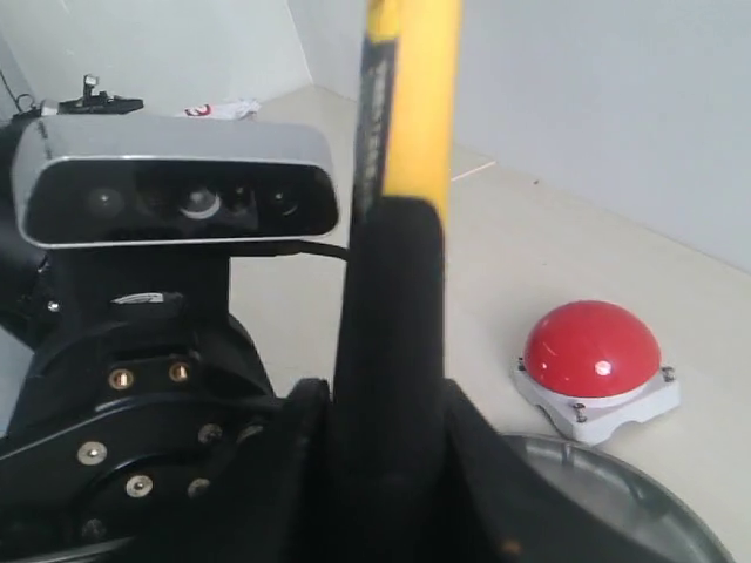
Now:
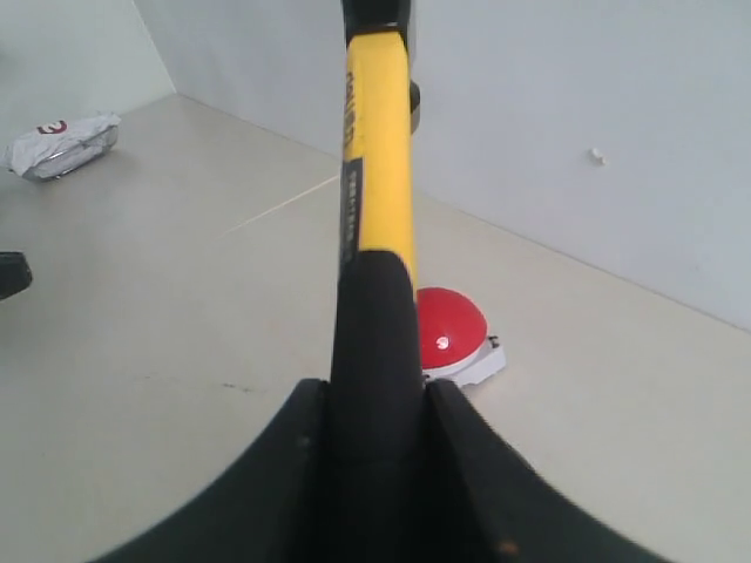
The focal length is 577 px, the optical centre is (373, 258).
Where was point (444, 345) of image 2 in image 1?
[604, 371]
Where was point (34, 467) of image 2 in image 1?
hidden
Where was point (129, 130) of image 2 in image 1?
[267, 116]
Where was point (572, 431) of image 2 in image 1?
out of view
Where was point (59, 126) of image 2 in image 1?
[204, 109]
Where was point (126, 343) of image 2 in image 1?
[247, 322]
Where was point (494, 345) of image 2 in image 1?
[667, 379]
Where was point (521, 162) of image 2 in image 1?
[711, 162]
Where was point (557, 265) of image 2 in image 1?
[747, 290]
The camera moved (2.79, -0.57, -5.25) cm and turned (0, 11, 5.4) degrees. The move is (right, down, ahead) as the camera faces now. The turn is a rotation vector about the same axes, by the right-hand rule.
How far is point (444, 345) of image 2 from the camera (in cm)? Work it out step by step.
In image 1: (604, 371)
Lens distortion: small
Corrected for the turn = (604, 371) rotated by (0, -11, -5.4) degrees = (492, 349)
Shift in x = 492 - 444 = 48 px
Pixels from centre = 492 - 373 = 119 px
Depth = (focal length · move right - pixels from centre · move ahead) / shift = (577 · 2.79 - 119 · (-5.25)) / 48 = (1609.83 - (-624.75)) / 48 = 2234.58 / 48 = 46.6 cm
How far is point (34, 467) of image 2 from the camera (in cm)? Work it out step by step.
In image 1: hidden, so can't triangulate
Depth ≈ 56.8 cm
